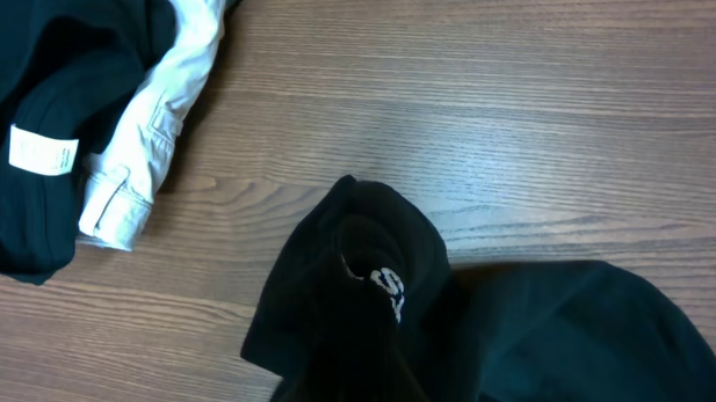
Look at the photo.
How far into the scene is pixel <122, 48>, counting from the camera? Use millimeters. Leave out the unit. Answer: 258
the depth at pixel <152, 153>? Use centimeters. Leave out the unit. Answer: 29.3
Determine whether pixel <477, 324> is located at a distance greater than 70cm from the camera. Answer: No
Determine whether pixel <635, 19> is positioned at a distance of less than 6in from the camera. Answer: No
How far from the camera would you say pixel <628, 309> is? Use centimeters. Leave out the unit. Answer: 33.2
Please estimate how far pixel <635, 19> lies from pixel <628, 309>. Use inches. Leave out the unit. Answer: 10.6
